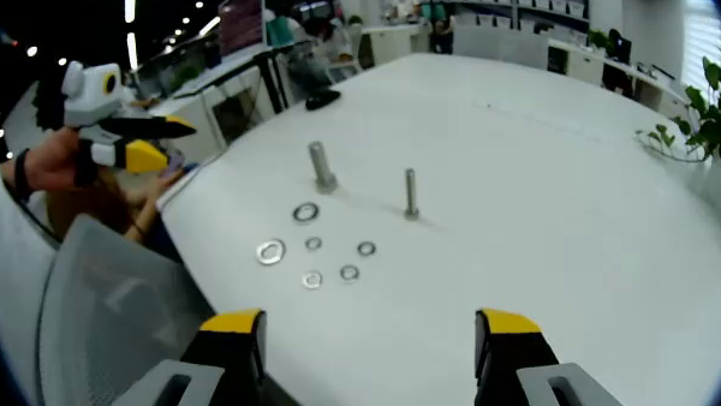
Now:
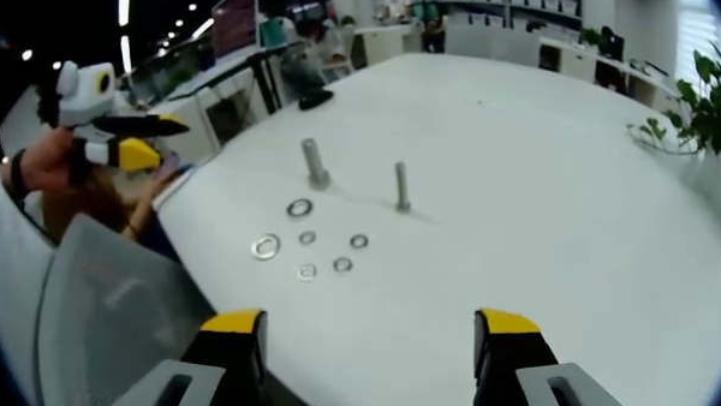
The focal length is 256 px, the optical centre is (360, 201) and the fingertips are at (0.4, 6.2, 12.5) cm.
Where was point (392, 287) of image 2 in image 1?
[399, 296]
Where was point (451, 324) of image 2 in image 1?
[455, 332]
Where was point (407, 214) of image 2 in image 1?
[416, 220]
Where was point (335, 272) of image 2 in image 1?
[342, 280]
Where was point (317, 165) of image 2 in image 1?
[324, 168]
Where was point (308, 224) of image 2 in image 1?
[314, 229]
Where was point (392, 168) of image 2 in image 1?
[402, 174]
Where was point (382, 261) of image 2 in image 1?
[389, 268]
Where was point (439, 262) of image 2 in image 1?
[446, 270]
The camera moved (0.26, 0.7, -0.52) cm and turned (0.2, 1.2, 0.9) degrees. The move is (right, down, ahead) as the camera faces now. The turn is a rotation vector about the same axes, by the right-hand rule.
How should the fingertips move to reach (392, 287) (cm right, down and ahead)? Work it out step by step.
Same point in image 1: (399, 296)
Lens distortion: small
Corrected for the turn = (399, 296) rotated by (-0.2, -1.2, -0.9) degrees = (395, 296)
Parallax in y = 296 - 287 = 9 px, too small to triangulate
Depth: about 21.8 cm
Right of the camera: about 2.8 cm
Down from the camera: about 7.7 cm
From the fingertips = (right, down, depth) - fingertips = (2.8, 7.7, 21.8) - (0.4, 6.2, 12.5) = (2.4, 1.5, 9.3) cm
Would the fingertips close on that exact spot? no
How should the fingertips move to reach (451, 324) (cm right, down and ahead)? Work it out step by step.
Same point in image 1: (455, 332)
Lens distortion: too large to triangulate
Depth: about 18.0 cm
Right of the camera: about 7.3 cm
Down from the camera: about 10.0 cm
From the fingertips = (right, down, depth) - fingertips = (7.3, 10.0, 18.0) - (0.4, 6.2, 12.5) = (6.9, 3.8, 5.5) cm
Would the fingertips close on that exact spot? no
